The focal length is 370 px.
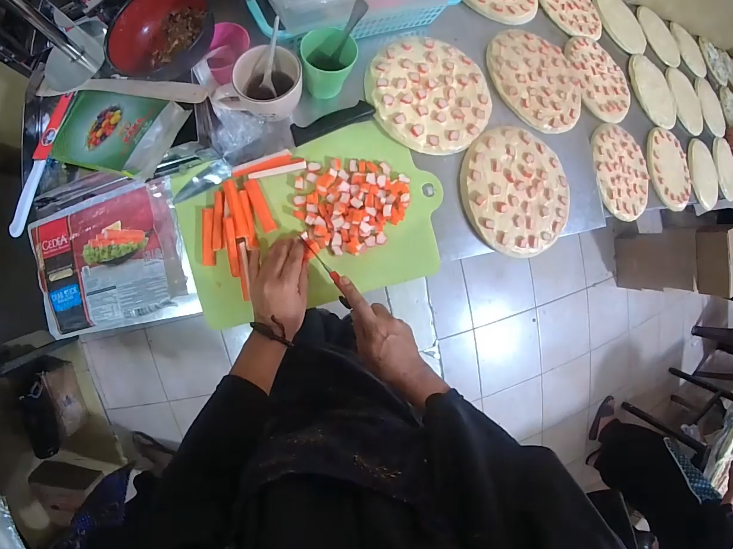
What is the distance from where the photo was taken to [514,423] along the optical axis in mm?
1412

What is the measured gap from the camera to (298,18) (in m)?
0.36

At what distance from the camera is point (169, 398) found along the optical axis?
119.1 cm

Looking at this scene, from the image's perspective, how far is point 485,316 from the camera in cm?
134.8

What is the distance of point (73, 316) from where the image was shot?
415mm

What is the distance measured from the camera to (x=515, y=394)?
4.611 feet

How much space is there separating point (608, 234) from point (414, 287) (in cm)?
101.1

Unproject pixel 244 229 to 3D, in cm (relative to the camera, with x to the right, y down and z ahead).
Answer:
(-16.3, -6.1, 47.0)

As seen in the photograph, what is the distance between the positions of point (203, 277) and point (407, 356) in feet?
0.97

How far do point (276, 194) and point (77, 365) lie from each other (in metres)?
1.27

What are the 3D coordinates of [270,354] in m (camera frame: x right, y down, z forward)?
(-0.115, 0.099, 0.428)

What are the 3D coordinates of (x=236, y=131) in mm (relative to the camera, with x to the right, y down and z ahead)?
(-175, -200, 456)

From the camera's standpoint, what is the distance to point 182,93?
36.8 cm

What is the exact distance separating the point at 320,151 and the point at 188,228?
0.22 m

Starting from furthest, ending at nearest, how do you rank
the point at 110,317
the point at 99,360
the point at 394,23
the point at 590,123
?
the point at 99,360
the point at 590,123
the point at 394,23
the point at 110,317

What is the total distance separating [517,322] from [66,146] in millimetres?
1485

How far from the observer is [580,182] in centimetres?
57.6

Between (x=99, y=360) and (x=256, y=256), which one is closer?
(x=256, y=256)

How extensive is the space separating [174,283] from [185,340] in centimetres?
82.8

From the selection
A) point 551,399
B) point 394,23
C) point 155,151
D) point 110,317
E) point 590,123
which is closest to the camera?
point 155,151

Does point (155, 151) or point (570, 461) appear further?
point (570, 461)

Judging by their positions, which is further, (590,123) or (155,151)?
(590,123)

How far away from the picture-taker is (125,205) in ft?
1.41
